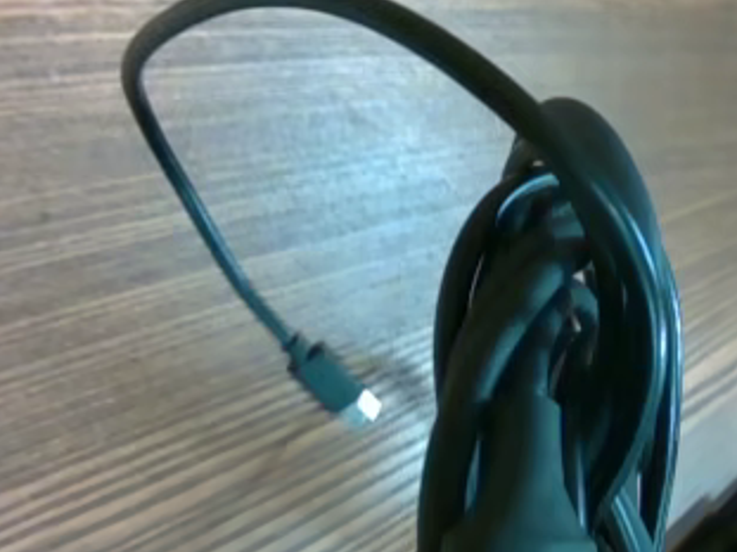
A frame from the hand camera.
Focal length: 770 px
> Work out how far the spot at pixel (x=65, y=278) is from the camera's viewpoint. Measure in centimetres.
24.2 centimetres
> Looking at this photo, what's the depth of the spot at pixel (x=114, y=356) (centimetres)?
25.2 centimetres
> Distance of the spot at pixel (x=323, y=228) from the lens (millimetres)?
293 millimetres
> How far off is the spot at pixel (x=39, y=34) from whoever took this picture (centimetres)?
23.3 centimetres
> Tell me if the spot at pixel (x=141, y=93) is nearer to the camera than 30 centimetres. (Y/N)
Y
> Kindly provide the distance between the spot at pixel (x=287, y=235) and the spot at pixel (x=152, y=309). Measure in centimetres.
5.3 centimetres
